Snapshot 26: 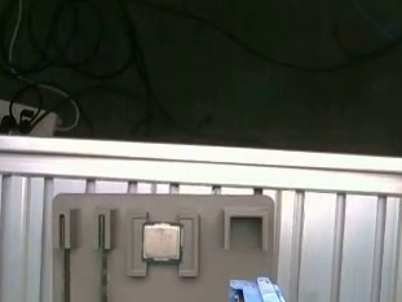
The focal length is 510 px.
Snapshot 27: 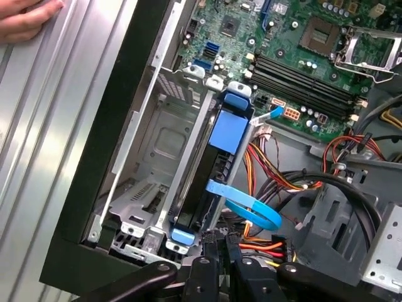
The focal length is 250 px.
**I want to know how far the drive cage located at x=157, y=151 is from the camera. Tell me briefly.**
Roughly 1.1 feet from the viewpoint.

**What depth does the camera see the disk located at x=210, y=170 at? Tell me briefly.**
That's 0.6 feet.

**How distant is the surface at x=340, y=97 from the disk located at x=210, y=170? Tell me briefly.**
That's roughly 0.8 feet.

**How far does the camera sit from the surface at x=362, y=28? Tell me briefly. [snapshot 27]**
I'd estimate 1.0 feet.

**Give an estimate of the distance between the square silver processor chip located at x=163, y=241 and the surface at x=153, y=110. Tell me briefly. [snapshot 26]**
2.9 feet or so.

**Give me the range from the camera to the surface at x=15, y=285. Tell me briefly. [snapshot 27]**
Approximately 1.1 feet.

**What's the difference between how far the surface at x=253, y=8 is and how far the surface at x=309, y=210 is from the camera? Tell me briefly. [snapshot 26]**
By about 2.8 feet.

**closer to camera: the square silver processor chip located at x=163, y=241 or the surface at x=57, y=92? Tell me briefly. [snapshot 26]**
The square silver processor chip located at x=163, y=241.

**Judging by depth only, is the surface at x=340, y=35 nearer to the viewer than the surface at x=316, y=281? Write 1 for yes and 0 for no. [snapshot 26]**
0

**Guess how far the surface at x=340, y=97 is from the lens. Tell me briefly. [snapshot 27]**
Roughly 1.0 feet from the viewpoint.

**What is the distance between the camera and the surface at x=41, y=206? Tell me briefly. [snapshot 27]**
Its depth is about 1.1 feet.

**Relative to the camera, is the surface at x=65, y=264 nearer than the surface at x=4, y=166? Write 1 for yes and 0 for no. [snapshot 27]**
1

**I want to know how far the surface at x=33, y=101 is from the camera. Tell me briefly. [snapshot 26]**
It's 4.4 feet away.

